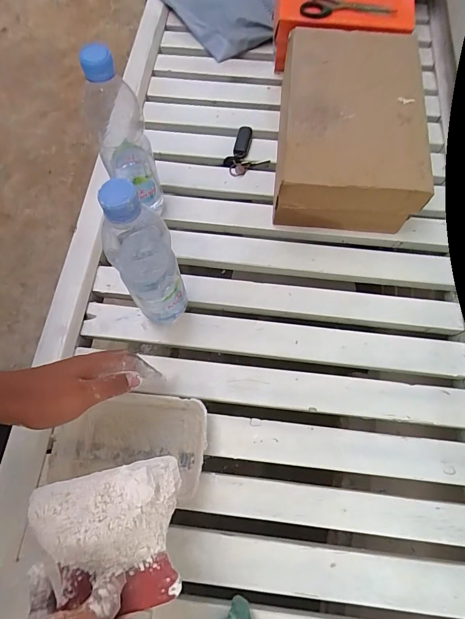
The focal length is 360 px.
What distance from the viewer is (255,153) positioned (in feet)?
2.07

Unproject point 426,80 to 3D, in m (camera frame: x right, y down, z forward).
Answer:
(0.375, -0.444, 0.704)

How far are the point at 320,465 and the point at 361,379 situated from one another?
12.5 centimetres

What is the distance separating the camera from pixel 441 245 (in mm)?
580

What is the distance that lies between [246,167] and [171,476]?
498 millimetres

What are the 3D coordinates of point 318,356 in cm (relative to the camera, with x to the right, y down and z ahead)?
(11.9, 6.4, 50.1)

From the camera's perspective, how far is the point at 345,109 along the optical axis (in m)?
0.52

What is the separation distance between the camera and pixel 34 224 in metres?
1.05

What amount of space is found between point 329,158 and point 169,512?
0.46 metres

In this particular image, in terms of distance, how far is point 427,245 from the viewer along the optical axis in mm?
578

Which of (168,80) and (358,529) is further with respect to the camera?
(168,80)

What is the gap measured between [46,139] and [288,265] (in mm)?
1049

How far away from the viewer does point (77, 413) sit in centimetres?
32.5

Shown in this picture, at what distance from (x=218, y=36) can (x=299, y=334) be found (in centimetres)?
62.3

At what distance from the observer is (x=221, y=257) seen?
559 millimetres

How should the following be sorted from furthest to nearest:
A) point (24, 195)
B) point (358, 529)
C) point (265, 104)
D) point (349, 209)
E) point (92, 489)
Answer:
point (24, 195) > point (265, 104) > point (349, 209) > point (358, 529) > point (92, 489)

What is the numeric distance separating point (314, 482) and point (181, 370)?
0.22m

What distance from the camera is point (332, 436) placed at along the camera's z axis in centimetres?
46.4

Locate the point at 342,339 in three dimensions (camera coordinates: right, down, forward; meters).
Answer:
(0.154, 0.041, 0.509)

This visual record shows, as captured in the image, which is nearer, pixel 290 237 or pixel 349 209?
pixel 349 209

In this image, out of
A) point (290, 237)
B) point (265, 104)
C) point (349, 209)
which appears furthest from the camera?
point (265, 104)

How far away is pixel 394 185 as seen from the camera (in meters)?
0.48
